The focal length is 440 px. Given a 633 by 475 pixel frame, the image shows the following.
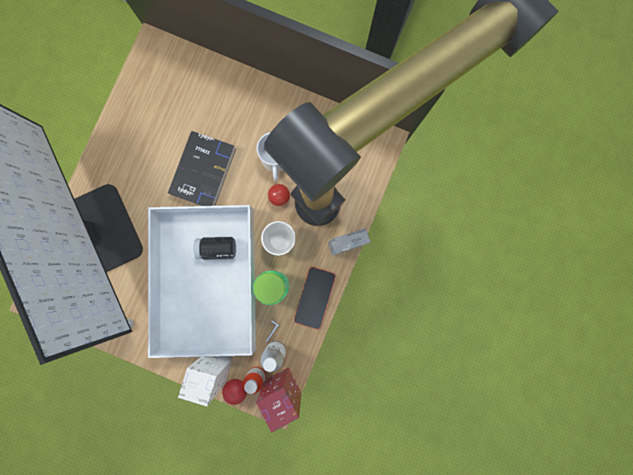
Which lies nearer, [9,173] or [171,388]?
[9,173]

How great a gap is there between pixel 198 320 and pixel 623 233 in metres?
2.050

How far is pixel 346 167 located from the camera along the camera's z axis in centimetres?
59.2

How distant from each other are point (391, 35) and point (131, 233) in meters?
1.379

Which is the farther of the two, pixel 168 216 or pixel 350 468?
pixel 350 468

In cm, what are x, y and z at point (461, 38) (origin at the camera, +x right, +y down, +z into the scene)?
(22.1, -30.3, 66.4)

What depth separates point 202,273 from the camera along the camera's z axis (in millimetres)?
1182

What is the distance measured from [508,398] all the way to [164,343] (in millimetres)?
1652

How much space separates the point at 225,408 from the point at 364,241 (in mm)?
1397

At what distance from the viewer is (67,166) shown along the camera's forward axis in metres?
2.119

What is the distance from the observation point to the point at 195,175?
1.170 meters

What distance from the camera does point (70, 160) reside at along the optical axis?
2.121 meters

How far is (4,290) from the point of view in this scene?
2.076 meters

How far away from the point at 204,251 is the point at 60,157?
144.2cm

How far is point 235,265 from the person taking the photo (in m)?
1.184

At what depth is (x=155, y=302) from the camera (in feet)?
3.745

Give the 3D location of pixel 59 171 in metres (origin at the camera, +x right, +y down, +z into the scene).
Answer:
(-0.648, -0.167, 1.102)

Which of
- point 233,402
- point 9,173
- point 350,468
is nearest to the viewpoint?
point 9,173

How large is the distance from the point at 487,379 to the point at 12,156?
6.657ft

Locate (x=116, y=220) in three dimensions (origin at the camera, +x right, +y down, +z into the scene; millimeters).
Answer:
(-542, -46, 1183)

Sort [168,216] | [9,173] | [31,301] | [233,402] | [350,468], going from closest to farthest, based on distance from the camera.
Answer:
[31,301] < [9,173] < [233,402] < [168,216] < [350,468]

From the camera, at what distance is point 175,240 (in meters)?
1.188
